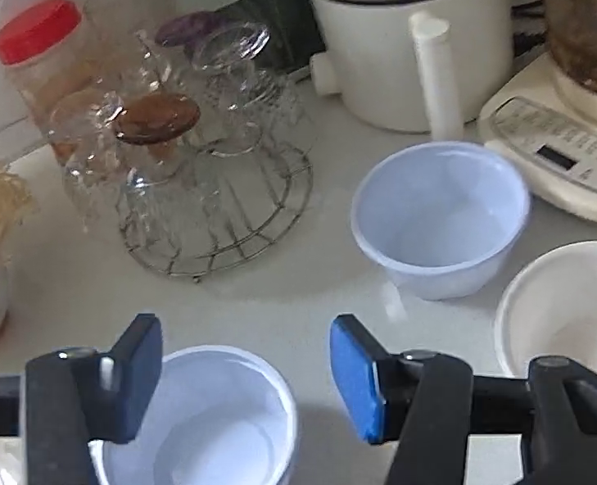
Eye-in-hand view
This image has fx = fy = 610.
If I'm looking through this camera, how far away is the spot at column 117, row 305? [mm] 463
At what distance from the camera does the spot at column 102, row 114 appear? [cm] 41.0
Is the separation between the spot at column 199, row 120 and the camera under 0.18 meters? no
